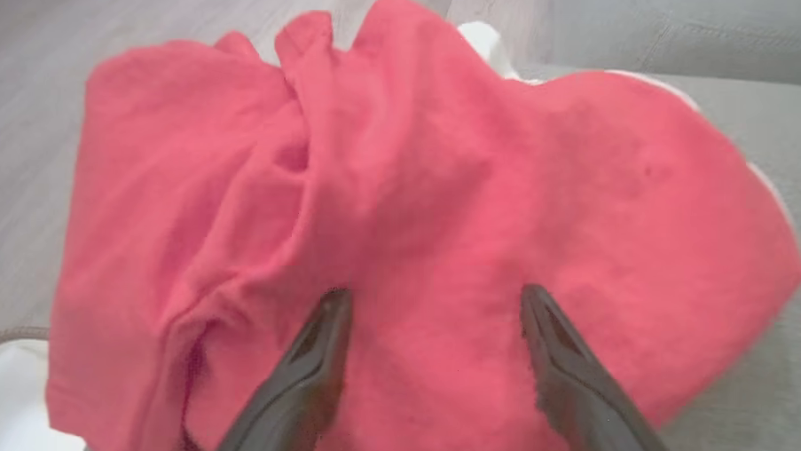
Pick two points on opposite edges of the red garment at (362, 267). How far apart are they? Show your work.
Actual size ≈ 21.3 cm
Opposite edges: (57, 285), (797, 243)
Size in the image = √((797 - 57)² + (285 - 243)²) = 741 px
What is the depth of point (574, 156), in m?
0.120
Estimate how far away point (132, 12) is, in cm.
118.6
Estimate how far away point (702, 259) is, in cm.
11.7
